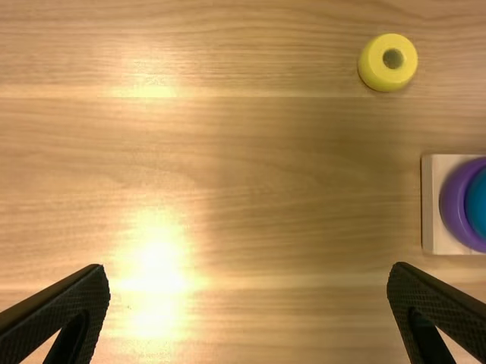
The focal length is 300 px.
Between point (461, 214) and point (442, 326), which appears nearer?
point (442, 326)

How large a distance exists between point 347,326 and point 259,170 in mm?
157

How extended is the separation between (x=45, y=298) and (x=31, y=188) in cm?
22.5

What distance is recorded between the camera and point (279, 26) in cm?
26.1

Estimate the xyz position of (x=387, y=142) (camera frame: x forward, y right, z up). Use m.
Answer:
(0.264, 0.127, 0.034)

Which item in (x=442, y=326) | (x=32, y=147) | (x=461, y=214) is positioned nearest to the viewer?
(x=442, y=326)

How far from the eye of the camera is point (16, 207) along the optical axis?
244 millimetres

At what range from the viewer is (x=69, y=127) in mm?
248

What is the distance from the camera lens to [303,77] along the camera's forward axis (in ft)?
0.856

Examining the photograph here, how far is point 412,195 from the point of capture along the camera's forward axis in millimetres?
264

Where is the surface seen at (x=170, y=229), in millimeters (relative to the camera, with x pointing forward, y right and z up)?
(251, -63, -41)

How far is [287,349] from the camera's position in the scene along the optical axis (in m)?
0.253

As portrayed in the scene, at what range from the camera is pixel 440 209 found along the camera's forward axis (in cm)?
24.3

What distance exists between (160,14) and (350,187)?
224 millimetres

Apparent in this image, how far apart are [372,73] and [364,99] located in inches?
0.91

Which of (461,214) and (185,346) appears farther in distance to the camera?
(185,346)

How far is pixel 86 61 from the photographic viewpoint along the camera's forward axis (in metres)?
0.250
